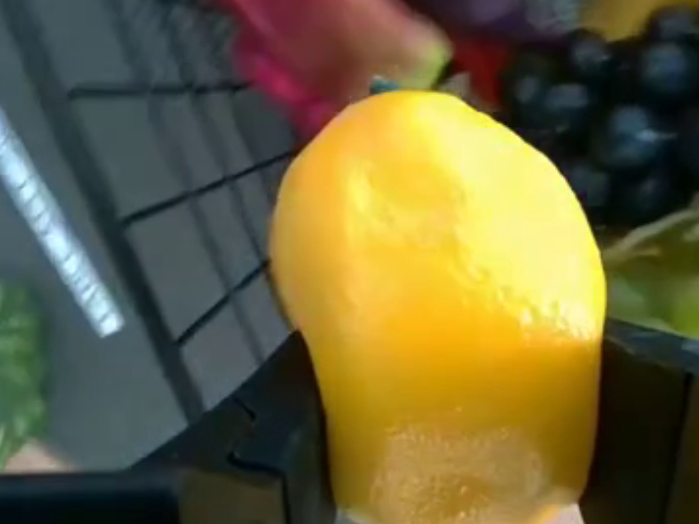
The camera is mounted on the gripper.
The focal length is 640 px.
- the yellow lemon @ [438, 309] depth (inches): 3.1
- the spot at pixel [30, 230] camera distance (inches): 10.2
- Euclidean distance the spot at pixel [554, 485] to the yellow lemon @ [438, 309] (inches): 1.2
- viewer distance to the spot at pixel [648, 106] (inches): 6.1
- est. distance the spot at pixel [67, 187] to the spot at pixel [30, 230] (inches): 0.9
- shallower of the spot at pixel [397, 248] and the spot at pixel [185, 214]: spot at pixel [397, 248]
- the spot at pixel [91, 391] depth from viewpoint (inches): 10.8
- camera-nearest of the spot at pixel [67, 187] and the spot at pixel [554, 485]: spot at pixel [554, 485]
